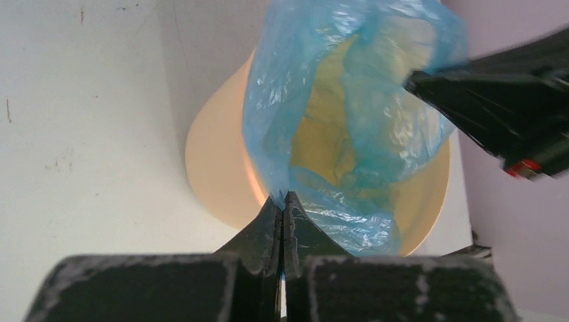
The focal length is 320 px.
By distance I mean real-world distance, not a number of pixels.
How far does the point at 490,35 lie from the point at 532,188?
38.2 centimetres

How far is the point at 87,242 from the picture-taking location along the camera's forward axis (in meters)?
0.366

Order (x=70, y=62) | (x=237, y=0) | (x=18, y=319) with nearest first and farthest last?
1. (x=18, y=319)
2. (x=70, y=62)
3. (x=237, y=0)

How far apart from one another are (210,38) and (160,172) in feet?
0.689

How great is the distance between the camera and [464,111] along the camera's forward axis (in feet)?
0.686

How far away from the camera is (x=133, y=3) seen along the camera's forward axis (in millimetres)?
416

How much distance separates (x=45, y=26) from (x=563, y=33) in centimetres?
47.8

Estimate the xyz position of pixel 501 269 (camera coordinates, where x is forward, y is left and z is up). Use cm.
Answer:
(79.6, -54.8, -27.5)

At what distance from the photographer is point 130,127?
40.1cm

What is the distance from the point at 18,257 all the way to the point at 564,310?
990 millimetres

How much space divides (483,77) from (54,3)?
0.449m

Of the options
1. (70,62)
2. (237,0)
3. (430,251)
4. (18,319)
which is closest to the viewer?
(18,319)

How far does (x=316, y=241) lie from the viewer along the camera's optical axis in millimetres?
86

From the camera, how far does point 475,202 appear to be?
837mm

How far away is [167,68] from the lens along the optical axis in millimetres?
432

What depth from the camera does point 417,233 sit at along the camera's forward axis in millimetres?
316

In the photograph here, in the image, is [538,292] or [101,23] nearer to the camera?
[101,23]

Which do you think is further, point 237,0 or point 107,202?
point 237,0

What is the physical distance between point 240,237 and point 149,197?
0.353 meters

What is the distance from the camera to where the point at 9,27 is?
1.136 feet

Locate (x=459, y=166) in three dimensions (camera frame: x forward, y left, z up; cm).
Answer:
(78.4, -43.4, -1.4)

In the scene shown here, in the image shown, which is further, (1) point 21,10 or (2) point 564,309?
(2) point 564,309

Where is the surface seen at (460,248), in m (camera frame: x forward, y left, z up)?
(0.759, -0.423, -0.211)
